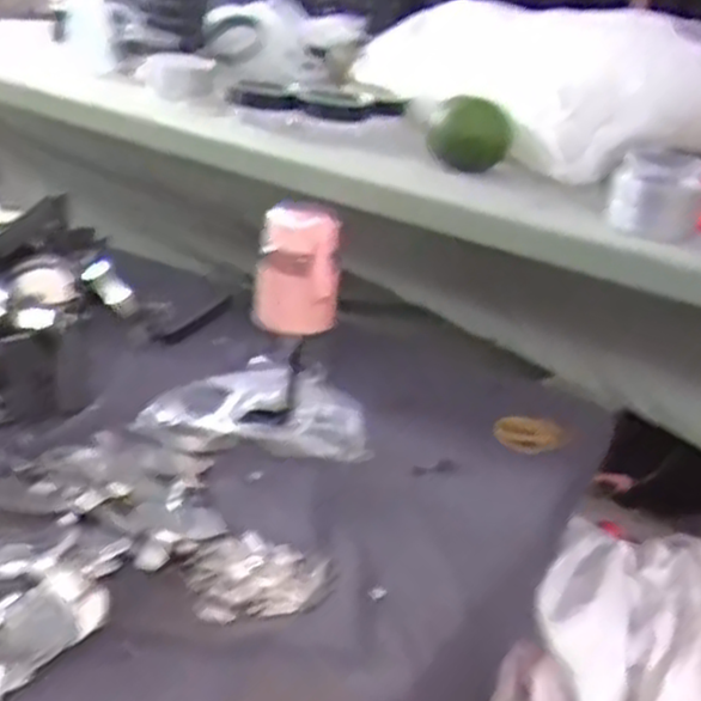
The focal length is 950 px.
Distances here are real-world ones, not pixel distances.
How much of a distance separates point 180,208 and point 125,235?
143 millimetres

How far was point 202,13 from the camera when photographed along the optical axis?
1.216 meters

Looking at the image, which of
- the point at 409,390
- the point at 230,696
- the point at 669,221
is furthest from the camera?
the point at 409,390

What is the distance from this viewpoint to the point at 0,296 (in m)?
0.784

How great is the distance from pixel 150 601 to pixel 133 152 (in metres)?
0.628

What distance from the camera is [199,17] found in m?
1.222

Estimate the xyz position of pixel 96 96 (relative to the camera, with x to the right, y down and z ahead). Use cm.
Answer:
(-27.1, -27.1, 102.4)

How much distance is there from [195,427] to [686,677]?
0.414 m

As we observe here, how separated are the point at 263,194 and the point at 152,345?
18.9cm

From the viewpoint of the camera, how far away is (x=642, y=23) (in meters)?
0.826

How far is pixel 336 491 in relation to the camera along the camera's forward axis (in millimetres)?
672

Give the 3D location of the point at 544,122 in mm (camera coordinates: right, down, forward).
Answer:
(181, -212, 881)

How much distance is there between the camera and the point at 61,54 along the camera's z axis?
3.524ft

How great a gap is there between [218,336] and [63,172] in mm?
393

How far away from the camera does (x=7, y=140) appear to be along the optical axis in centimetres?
116.0

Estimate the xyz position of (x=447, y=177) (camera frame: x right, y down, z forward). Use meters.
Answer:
(0.085, -0.150, 0.827)

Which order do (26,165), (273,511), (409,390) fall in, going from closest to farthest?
(273,511) < (409,390) < (26,165)

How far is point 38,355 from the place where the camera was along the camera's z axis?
766 mm

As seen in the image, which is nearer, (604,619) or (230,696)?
(230,696)

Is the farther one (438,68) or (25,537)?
(438,68)

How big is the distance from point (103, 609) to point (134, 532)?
0.076 metres

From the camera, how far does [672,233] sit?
72.5cm
